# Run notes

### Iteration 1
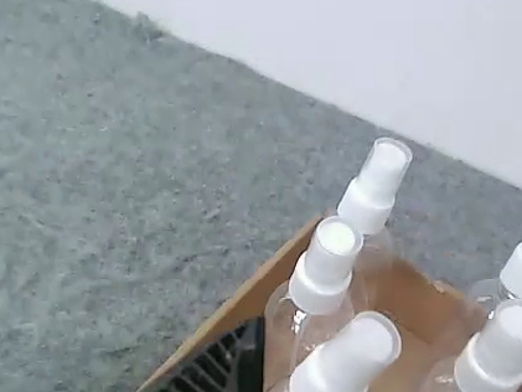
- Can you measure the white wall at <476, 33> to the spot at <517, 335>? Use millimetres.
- 333 millimetres
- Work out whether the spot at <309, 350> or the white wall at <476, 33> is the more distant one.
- the white wall at <476, 33>
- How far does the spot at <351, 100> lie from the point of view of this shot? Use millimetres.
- 551 millimetres

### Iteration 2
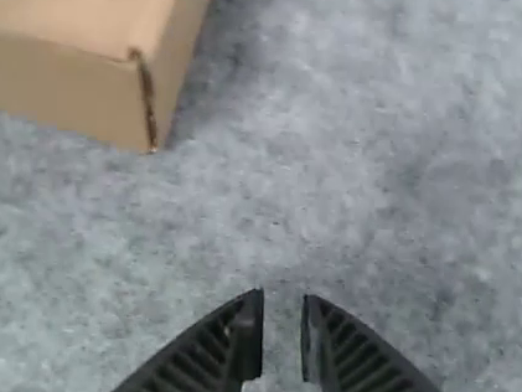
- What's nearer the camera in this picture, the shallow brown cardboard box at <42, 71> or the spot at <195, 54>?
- the shallow brown cardboard box at <42, 71>
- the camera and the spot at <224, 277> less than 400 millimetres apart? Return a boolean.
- true
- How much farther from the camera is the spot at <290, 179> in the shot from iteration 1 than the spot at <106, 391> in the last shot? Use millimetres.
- 319 millimetres
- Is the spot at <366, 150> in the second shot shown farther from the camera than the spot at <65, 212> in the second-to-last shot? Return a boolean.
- false
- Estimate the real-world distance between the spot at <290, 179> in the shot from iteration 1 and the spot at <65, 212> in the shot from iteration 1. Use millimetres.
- 173 millimetres
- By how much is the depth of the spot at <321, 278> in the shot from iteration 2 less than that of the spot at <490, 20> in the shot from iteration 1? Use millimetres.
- 275 millimetres
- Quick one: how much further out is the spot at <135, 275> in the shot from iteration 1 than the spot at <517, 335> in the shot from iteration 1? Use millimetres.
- 193 millimetres
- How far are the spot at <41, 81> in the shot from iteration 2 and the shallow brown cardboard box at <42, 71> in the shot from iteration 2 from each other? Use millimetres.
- 5 millimetres
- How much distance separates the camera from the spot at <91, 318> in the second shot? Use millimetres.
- 161 millimetres
